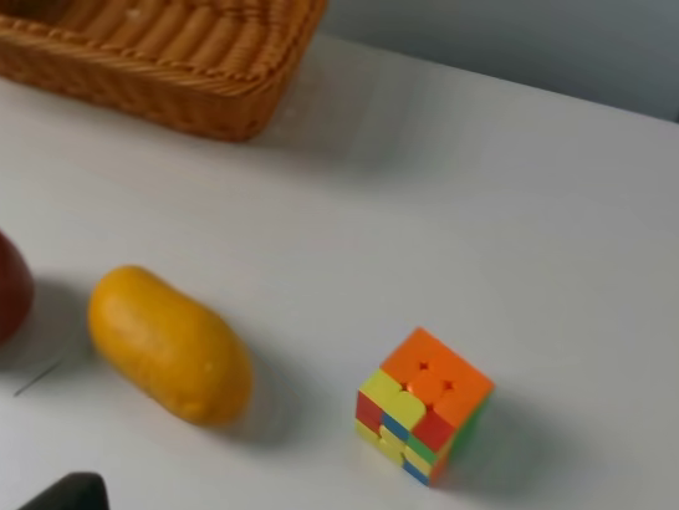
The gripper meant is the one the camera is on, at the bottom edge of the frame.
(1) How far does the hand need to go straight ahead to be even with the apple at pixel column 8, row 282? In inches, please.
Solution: Roughly 12.0 in.
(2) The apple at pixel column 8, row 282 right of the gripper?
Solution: No.
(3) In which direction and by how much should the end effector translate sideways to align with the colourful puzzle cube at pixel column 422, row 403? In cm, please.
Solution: 2.6 cm right.
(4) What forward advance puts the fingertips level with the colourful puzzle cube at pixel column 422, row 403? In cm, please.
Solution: Roughly 24.7 cm.
